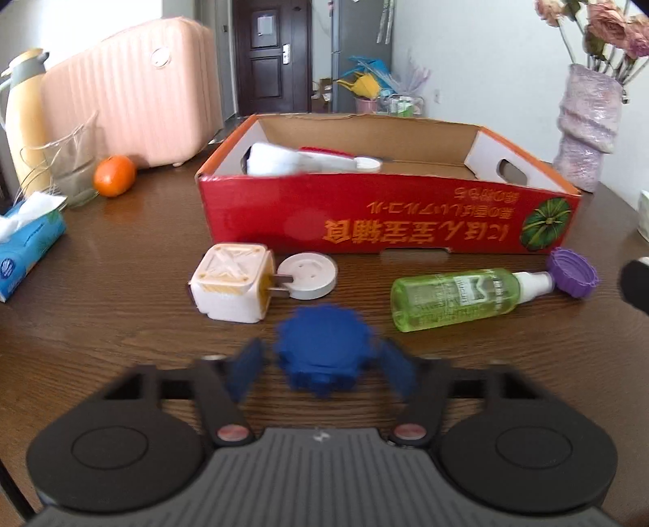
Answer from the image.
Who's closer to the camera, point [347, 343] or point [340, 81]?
Point [347, 343].
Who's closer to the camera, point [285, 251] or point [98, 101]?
Point [285, 251].
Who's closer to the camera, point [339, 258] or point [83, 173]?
Point [339, 258].
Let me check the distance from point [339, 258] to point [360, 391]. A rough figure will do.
0.11 m.
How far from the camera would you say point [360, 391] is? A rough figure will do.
0.15 m.
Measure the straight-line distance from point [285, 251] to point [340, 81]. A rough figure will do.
2.74 m.
